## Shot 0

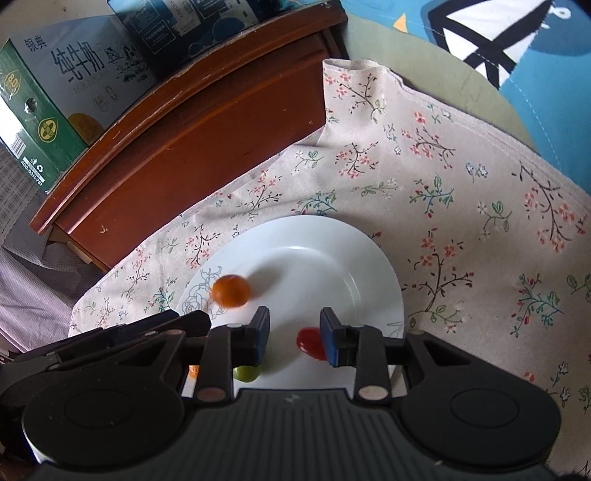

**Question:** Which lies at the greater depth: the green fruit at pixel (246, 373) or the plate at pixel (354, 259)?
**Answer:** the plate

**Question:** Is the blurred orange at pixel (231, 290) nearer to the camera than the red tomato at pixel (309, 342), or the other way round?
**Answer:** the red tomato

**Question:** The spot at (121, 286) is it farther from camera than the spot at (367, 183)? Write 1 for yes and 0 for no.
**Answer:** 1

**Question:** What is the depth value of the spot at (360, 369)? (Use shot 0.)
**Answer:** about 2.7 inches

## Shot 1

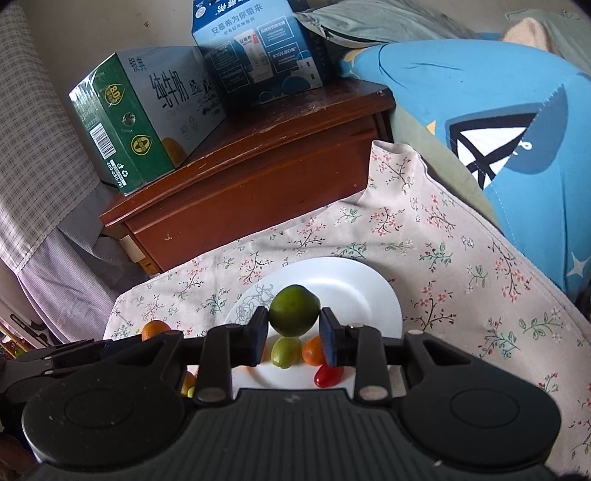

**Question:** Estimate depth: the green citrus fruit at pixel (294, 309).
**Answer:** about 5.5 inches

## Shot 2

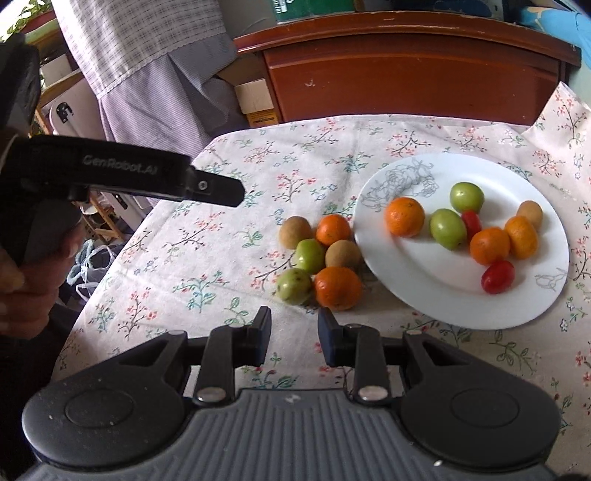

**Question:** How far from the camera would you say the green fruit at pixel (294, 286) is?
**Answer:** about 7.7 inches

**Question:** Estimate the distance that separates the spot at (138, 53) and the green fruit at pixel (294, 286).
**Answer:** about 23.0 inches

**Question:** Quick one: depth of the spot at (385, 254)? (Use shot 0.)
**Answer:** about 8.3 inches

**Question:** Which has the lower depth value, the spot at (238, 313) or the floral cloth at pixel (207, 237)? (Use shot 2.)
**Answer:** the spot at (238, 313)

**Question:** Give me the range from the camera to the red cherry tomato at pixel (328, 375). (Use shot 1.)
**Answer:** about 8.9 inches

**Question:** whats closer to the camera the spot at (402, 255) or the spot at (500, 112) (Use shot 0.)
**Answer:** the spot at (500, 112)

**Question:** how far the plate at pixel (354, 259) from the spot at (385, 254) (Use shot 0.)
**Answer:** about 1.0 inches

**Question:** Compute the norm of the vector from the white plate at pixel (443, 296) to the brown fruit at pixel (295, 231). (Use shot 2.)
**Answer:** about 5.1 inches

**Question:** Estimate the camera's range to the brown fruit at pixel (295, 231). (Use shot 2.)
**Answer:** about 9.1 inches

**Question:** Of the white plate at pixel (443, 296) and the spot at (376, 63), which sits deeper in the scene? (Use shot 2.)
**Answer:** the spot at (376, 63)

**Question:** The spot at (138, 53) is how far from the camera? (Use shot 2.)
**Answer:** about 15.8 inches

